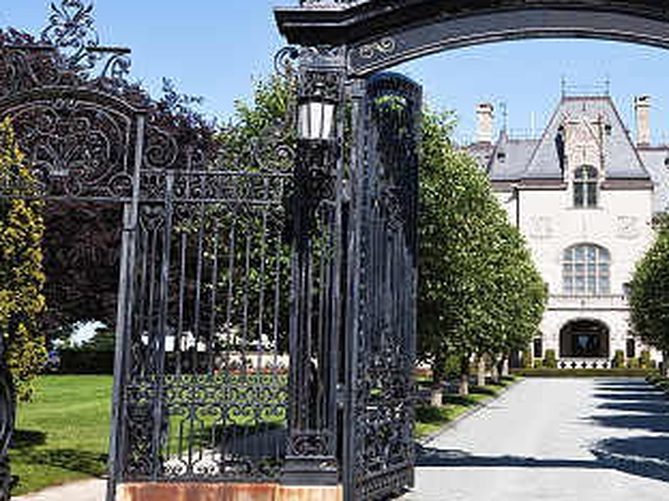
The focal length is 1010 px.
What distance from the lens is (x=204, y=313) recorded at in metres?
25.3

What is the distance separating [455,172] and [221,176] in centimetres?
1201

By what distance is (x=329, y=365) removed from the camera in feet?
29.2

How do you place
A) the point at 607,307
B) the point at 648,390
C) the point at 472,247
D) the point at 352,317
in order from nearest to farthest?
1. the point at 352,317
2. the point at 472,247
3. the point at 648,390
4. the point at 607,307

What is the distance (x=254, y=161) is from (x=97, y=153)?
1.42 meters

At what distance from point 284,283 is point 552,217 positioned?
4442 centimetres

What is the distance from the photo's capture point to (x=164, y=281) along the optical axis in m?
8.72

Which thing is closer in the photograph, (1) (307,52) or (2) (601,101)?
(1) (307,52)

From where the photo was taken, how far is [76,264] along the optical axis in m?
24.5

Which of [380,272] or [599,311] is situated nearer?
[380,272]

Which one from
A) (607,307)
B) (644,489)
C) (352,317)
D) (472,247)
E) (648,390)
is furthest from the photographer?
(607,307)

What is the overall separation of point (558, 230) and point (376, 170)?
50.4 m

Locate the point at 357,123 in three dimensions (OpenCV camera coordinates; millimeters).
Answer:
(217, -1160, 9168)

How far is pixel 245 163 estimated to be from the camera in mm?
9967

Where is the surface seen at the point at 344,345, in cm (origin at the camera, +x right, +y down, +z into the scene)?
(11, 82, 900)

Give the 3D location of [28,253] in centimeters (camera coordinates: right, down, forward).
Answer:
(-358, 1, 1292)

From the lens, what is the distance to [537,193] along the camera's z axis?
5872cm

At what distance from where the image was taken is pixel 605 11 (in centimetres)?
908

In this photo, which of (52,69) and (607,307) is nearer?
(52,69)

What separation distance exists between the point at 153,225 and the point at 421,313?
423 inches

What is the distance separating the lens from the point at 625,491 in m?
10.5

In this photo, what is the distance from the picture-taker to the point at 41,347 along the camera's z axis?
518 inches

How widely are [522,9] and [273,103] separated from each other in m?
8.99
